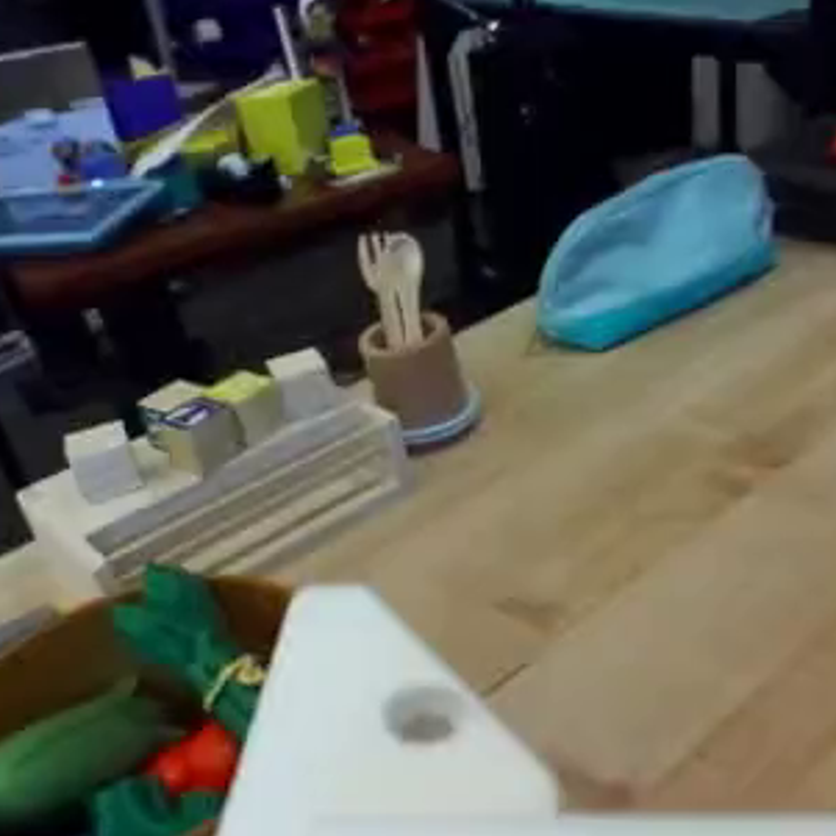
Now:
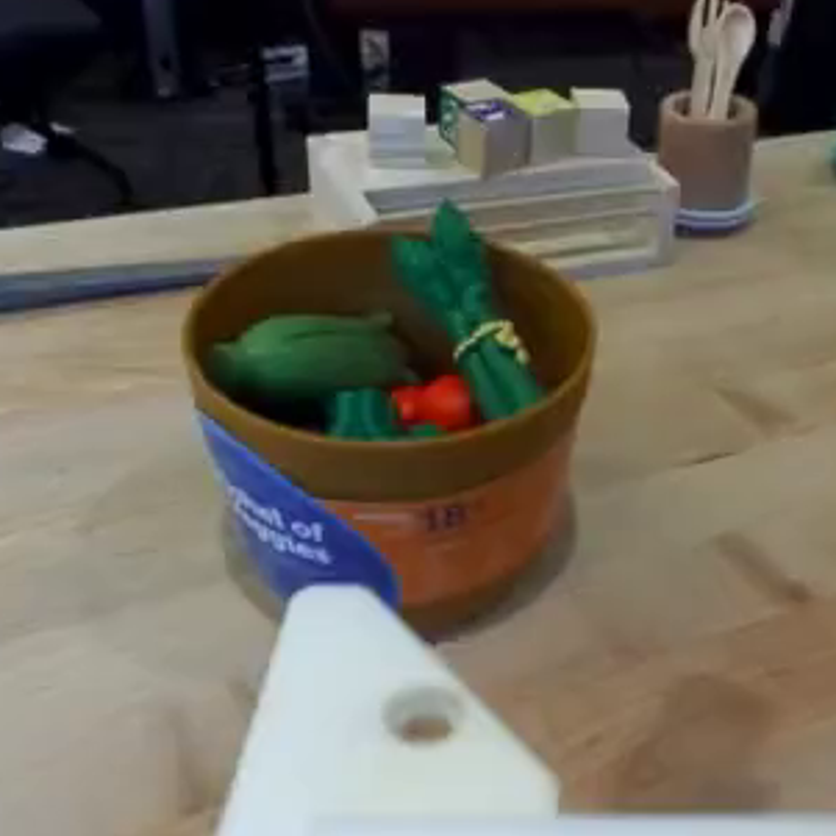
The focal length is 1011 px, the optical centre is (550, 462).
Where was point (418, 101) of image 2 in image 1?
[115, 428]
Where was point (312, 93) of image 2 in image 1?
[48, 371]
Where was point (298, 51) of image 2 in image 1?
[19, 336]
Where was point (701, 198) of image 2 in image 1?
[423, 416]
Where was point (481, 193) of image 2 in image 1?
[207, 493]
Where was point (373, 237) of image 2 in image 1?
[89, 612]
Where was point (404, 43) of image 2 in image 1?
[115, 310]
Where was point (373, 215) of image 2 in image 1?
[100, 559]
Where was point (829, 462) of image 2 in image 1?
[613, 641]
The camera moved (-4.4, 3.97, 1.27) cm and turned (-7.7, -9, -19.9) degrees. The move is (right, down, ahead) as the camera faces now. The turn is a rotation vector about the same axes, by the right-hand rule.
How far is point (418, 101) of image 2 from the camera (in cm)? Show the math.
Match in image 1: (115, 428)
Lens distortion: small
Corrected for the turn = (115, 428) rotated by (7.7, 9, 19.9) degrees = (341, 182)
Parallax in y = 182 − 101 = 81 px
Pixels from centre = 182 − 462 = -280 px
Depth = (focal length × move down − pixels from centre × move ahead) ÷ parallax = (1011 × 3.97 − (-280) × 1.27) ÷ 81 = (4013.67 − (-355.6)) ÷ 81 = 4369.27 ÷ 81 = 53.9 cm
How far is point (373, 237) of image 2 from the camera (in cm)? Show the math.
Match in image 1: (89, 612)
Lens distortion: small
Corrected for the turn = (89, 612) rotated by (7.7, 9, 19.9) degrees = (268, 343)
Parallax in y = 343 − 237 = 106 px
Pixels from centre = 343 − 462 = -119 px
Depth = (focal length × move down − pixels from centre × move ahead) ÷ parallax = (1011 × 3.97 − (-119) × 1.27) ÷ 106 = (4013.67 − (-151.13)) ÷ 106 = 4164.8 ÷ 106 = 39.3 cm
